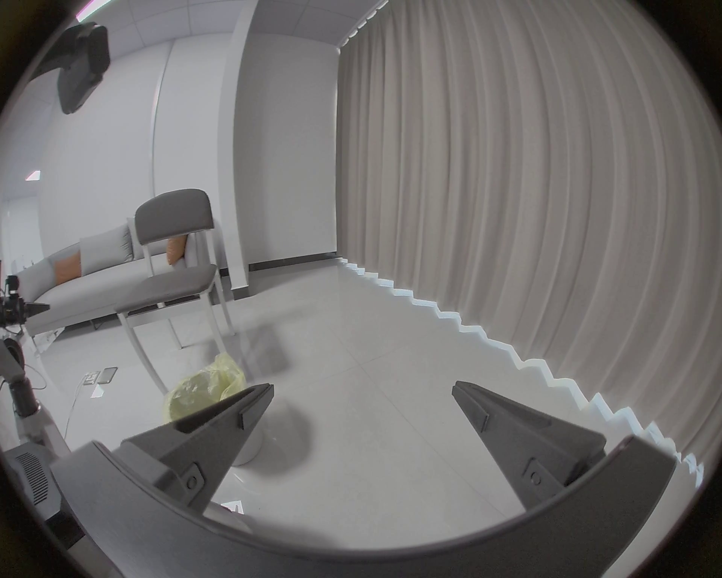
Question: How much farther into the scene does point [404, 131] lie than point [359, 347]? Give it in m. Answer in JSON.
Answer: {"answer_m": 0.156}

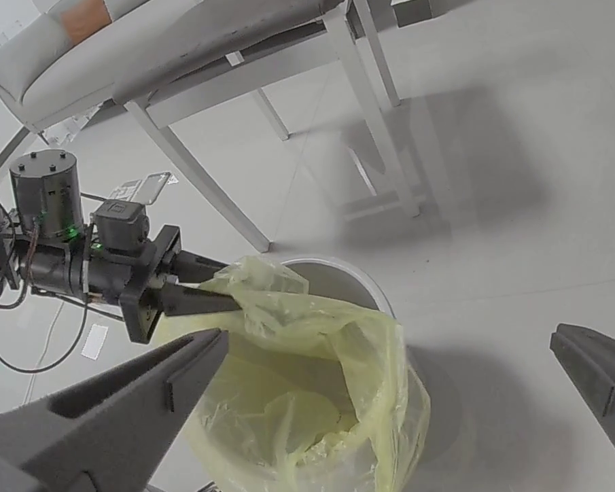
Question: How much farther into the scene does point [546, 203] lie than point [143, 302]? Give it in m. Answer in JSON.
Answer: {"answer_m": 0.240}

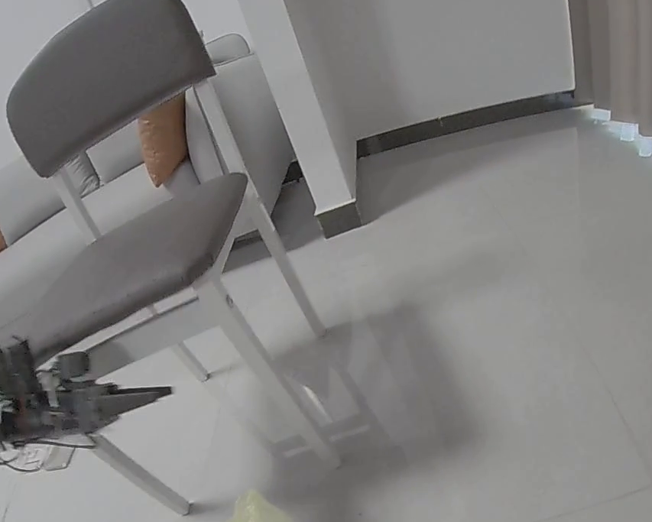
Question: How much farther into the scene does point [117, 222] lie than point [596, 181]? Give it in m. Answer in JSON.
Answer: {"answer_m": 0.218}

